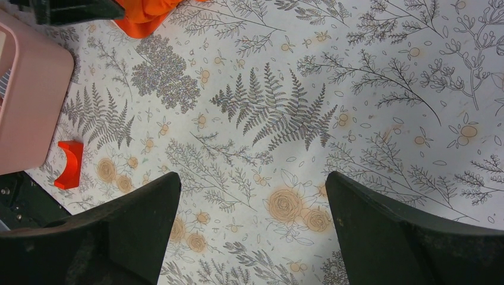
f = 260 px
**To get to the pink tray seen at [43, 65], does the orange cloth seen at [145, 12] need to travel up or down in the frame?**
down

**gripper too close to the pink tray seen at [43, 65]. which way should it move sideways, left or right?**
right

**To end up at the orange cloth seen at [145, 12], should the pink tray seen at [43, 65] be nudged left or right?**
right

